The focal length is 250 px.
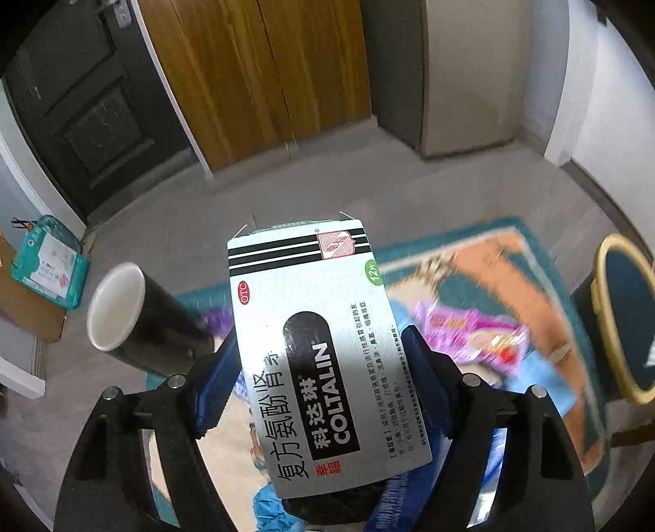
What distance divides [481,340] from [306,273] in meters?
0.19

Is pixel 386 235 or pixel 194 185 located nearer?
pixel 386 235

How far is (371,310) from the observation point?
10.8 centimetres

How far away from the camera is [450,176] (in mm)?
670

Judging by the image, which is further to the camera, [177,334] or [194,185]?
[194,185]

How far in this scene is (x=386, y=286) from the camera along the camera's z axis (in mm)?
247

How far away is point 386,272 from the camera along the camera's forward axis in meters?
0.26

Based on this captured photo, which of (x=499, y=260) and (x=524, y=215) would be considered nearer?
(x=499, y=260)

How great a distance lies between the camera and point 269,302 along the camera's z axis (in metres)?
0.11

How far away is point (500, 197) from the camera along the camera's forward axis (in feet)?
1.96

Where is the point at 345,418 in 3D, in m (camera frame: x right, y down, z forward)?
(0.008, 0.060, 0.088)

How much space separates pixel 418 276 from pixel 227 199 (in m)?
0.71

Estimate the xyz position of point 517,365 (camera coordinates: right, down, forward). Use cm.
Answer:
(18.2, 9.2, 17.4)

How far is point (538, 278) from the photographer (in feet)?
0.69

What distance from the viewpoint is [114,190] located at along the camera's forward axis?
0.98m

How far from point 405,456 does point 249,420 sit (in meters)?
0.17

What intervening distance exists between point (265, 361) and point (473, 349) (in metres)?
0.19

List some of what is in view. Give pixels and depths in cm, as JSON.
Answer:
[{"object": "littered rug", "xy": [503, 282], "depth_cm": 22.3}, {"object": "medicine box", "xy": [319, 351], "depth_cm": 9.9}]
